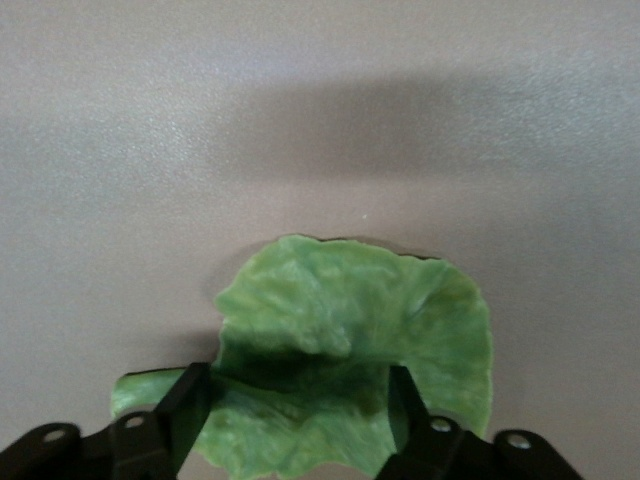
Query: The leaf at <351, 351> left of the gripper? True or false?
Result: false
